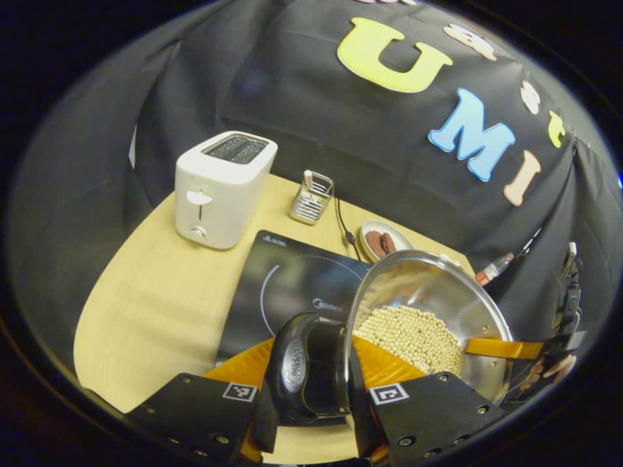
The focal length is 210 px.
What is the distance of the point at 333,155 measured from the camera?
61.1cm

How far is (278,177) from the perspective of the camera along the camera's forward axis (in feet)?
2.176

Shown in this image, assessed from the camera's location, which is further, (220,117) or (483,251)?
(483,251)

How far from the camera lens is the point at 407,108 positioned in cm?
47.1

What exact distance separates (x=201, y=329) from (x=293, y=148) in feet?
1.949

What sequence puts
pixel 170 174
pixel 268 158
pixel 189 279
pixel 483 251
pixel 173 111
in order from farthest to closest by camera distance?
pixel 483 251
pixel 170 174
pixel 173 111
pixel 268 158
pixel 189 279

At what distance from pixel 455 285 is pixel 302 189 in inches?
15.09

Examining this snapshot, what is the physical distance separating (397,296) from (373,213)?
0.578 m

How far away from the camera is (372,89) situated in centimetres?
44.2

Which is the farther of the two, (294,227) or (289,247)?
(294,227)

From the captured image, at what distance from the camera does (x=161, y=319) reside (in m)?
0.218

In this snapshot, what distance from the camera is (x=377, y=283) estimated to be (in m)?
0.200

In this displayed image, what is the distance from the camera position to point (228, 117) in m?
0.513

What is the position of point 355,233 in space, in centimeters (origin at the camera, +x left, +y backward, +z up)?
(-12.8, -58.5, 0.1)

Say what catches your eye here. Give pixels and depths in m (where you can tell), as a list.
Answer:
- small wire basket (312, 198)
- white toaster (223, 188): 0.261 m
- flat black induction cooktop (291, 285): 0.305 m

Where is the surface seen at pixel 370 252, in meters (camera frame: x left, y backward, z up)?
(-0.150, -0.505, -0.055)

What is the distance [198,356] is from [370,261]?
17.85 inches

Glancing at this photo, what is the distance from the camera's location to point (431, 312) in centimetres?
23.2
